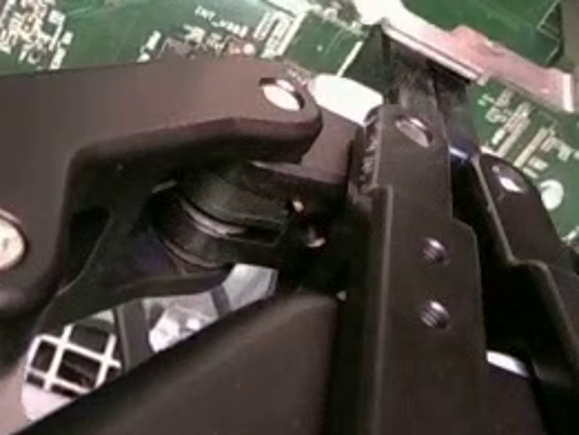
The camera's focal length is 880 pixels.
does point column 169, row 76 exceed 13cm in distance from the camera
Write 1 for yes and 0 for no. 0
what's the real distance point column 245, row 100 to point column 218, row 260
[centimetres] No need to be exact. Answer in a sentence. The distance separating point column 245, row 100 and point column 218, row 260 is roughly 2cm.
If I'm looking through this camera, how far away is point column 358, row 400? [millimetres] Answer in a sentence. Relative to the camera, point column 358, row 400 sits at a depth of 71mm.
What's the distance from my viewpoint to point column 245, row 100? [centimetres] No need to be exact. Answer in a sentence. In this image, the depth of point column 245, row 100 is roughly 11cm.
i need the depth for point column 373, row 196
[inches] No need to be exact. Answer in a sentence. Point column 373, row 196 has a depth from the camera of 4in.
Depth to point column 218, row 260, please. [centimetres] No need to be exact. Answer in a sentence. The distance from the camera to point column 218, row 260 is 11cm.
